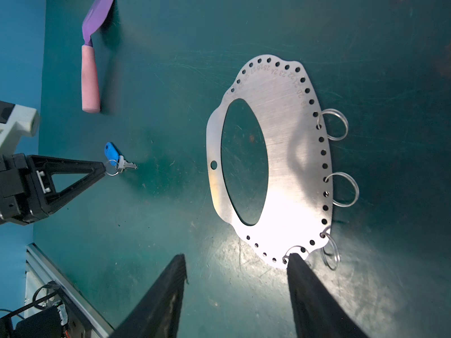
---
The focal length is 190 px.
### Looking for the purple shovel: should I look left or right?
left

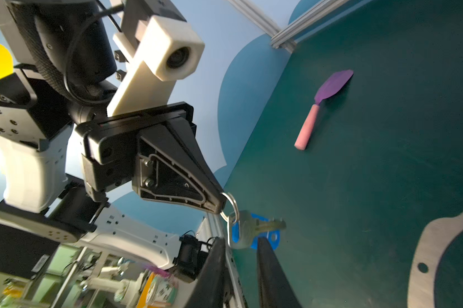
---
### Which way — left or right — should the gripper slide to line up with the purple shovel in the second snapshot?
right

